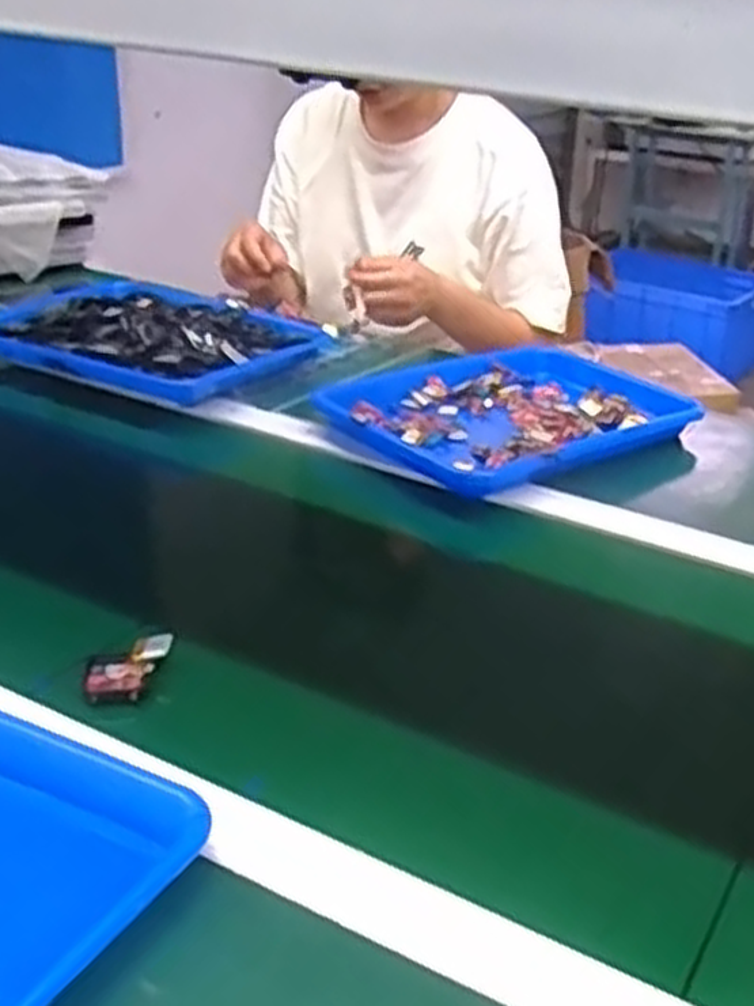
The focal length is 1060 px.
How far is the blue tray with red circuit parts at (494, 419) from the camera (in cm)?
104.2
